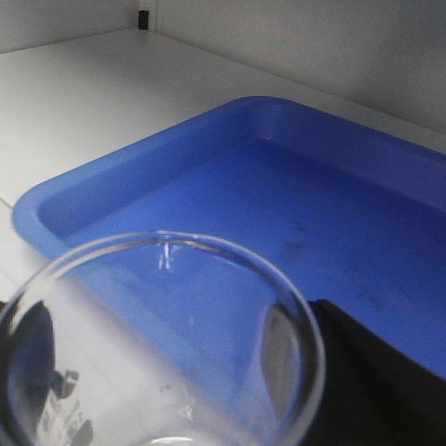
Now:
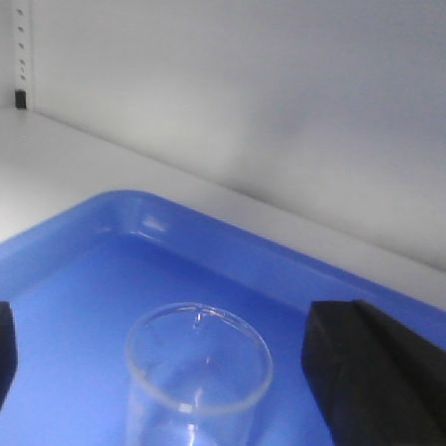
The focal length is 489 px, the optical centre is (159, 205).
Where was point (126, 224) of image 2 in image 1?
[261, 128]
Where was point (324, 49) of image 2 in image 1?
out of view
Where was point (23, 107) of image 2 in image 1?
[145, 28]
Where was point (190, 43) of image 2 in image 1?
out of view
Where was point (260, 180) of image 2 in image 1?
[393, 95]
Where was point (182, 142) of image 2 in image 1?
[309, 56]
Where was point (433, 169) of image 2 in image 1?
out of view
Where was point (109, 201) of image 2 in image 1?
[247, 104]
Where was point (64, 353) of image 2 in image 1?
[216, 230]
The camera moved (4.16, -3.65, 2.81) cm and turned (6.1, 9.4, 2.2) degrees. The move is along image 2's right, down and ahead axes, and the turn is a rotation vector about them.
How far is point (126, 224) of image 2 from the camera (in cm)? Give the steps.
In image 1: (261, 128)
Lens distortion: small
Corrected for the turn = (261, 128) rotated by (-6.1, -9.4, -2.2) degrees = (177, 180)
Disparity in x = 177 - 126 = 51 px
Pixels from centre = 177 - 159 = 18 px
Depth = (focal length * move right - pixels from centre * move ahead) / disparity = (489 * 4.16 - 18 * 2.81) / 51 = (2034.24 - 50.58) / 51 = 1983.66 / 51 = 38.9 cm
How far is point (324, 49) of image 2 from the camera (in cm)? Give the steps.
In image 1: out of view, so can't triangulate
Depth by eye ≈ 42.1 cm
